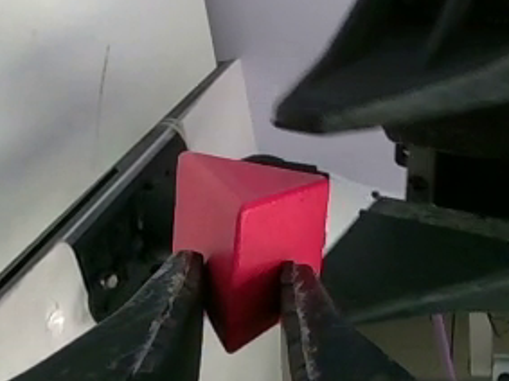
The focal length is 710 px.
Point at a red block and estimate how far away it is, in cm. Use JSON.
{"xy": [252, 218], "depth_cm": 13.3}
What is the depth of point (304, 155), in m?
0.848
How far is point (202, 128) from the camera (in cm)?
70.2
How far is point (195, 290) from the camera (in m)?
0.129
